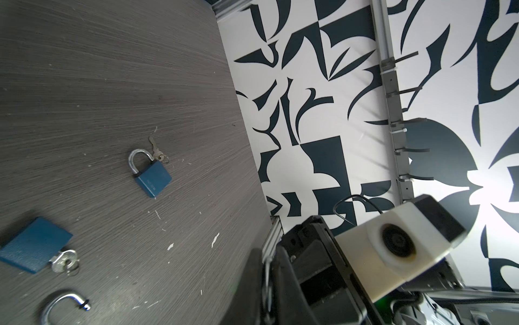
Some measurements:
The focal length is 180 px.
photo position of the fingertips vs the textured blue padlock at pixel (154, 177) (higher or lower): Lower.
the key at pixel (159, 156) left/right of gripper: Left.
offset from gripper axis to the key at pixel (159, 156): Left: 18 centimeters, down: 6 centimeters.
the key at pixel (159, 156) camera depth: 32 centimeters.
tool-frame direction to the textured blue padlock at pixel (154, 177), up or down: Down.
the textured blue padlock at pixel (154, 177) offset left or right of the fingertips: Left: 17 centimeters.
